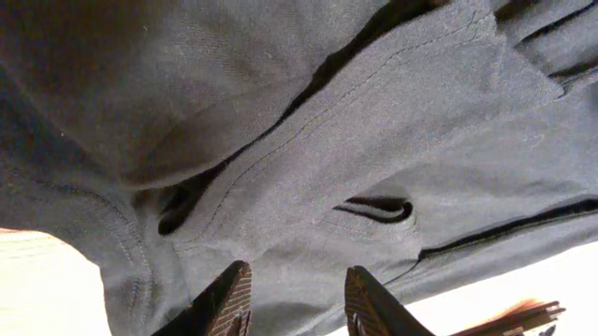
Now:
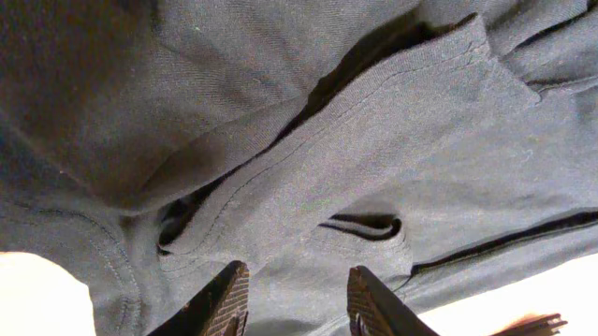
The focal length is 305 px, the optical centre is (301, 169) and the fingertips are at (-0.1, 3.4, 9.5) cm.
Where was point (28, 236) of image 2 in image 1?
[42, 214]
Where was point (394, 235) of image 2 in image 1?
[405, 218]
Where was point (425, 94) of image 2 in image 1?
[433, 79]
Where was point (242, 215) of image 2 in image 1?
[244, 203]
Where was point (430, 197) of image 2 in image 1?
[442, 181]
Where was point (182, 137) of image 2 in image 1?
[190, 106]
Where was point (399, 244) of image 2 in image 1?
[409, 227]
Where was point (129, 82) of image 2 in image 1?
[141, 42]
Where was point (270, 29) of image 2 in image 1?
[289, 1]
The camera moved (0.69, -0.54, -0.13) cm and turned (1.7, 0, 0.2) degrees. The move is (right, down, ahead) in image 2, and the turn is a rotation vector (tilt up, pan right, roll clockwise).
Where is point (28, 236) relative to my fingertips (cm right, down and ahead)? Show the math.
Same point in image 1: (42, 214)
Lens distortion: small
Without the rotation = (42, 214) rotated by (-1.7, 0, -0.2) degrees = (41, 224)
Parallax in x = 41 - 28 = 13 px
Pixels from centre = 41 - 301 = -260 px
Depth = (focal length · move right - pixels from centre · move ahead) / parallax = (305 · 0.69 - (-260) · (-0.13)) / 13 = (210.45 - 33.8) / 13 = 176.65 / 13 = 13.6 cm
Right of the camera = (x - centre x) · depth / focal length = (28 - 301) · 13.6 / 305 = -12.2 cm
Down from the camera = (y - centre y) · depth / focal length = (236 - 169) · 13.6 / 305 = 3.0 cm
From the fingertips = (right, down, depth) - fingertips = (-12.2, 3.0, 13.6) - (-0.1, 3.4, 9.5) = (-12.1, -0.4, 4.1) cm
Between the fingers? no
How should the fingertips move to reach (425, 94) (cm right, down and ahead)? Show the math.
Same point in image 1: (433, 79)
Lens distortion: small
Without the rotation = (433, 79) rotated by (-1.7, 0, -0.2) degrees = (432, 88)
Parallax in x = 432 - 425 = 7 px, too small to triangulate
Depth by eye ≈ 15.2 cm
Right of the camera = (x - centre x) · depth / focal length = (425 - 301) · 15.2 / 305 = 6.2 cm
Down from the camera = (y - centre y) · depth / focal length = (94 - 169) · 15.2 / 305 = -3.7 cm
From the fingertips = (right, down, depth) - fingertips = (6.2, -3.7, 15.2) - (-0.1, 3.4, 9.5) = (6.3, -7.1, 5.7) cm
Between the fingers? no
